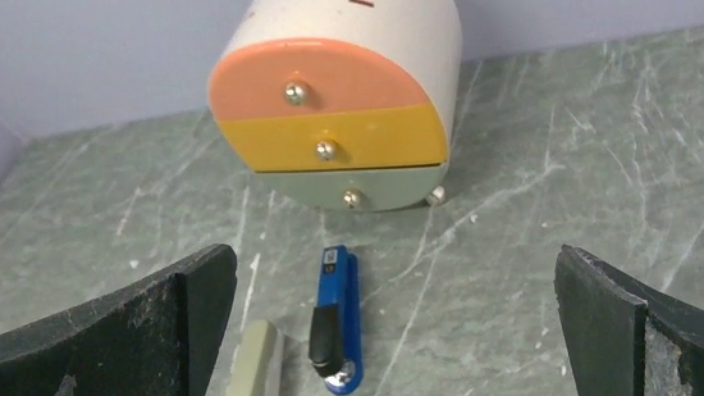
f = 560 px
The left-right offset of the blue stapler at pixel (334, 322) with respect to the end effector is 7.0 centimetres to the left.
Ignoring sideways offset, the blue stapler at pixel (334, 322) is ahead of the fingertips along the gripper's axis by 16.1 centimetres.
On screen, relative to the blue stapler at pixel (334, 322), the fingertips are higher.
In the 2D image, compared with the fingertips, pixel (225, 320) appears lower.
